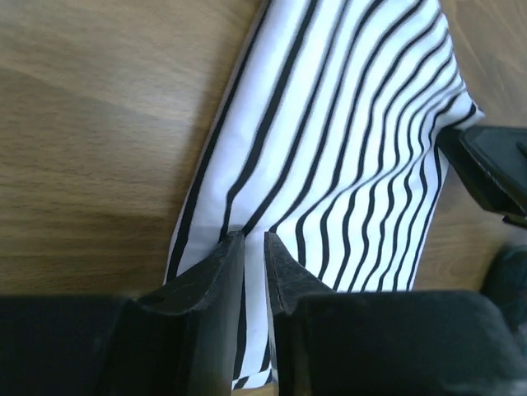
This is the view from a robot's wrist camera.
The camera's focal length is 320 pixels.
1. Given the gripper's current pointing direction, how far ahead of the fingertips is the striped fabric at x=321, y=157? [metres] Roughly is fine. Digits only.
0.04
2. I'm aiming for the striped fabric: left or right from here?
right
